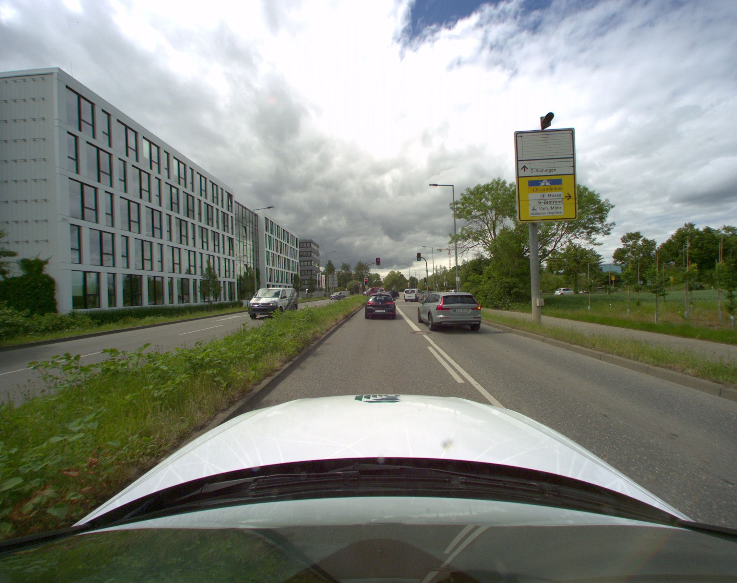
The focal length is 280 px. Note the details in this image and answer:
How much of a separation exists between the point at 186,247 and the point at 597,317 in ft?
133

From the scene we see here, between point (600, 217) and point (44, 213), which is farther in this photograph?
point (600, 217)

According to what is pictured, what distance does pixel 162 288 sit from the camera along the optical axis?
1176 inches

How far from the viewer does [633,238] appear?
145 feet

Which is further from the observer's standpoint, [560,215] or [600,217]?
[600,217]

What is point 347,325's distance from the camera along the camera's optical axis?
40.7 ft

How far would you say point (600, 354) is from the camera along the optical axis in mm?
5878

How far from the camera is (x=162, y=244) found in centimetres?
3002

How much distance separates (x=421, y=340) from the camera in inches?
335

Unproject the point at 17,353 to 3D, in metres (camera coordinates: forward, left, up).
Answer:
(8.05, 10.38, -1.85)

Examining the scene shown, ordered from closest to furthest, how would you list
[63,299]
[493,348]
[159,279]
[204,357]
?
[204,357]
[493,348]
[63,299]
[159,279]

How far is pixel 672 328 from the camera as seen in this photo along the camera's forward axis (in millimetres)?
11691

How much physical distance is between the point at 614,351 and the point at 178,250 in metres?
39.3

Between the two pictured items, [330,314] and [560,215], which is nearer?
[560,215]

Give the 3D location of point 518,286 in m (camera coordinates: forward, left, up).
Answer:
(25.08, -13.18, 0.32)

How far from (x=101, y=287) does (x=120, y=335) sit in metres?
17.5

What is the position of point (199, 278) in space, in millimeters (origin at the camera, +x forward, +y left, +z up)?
(35953, 22745, 1424)

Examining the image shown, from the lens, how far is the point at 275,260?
63.5 meters

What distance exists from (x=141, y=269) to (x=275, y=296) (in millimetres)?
19069

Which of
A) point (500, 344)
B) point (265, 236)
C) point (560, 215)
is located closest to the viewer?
point (500, 344)

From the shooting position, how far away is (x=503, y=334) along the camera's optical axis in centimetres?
942

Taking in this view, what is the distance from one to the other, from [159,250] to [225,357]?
1330 inches

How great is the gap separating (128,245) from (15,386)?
27396 mm
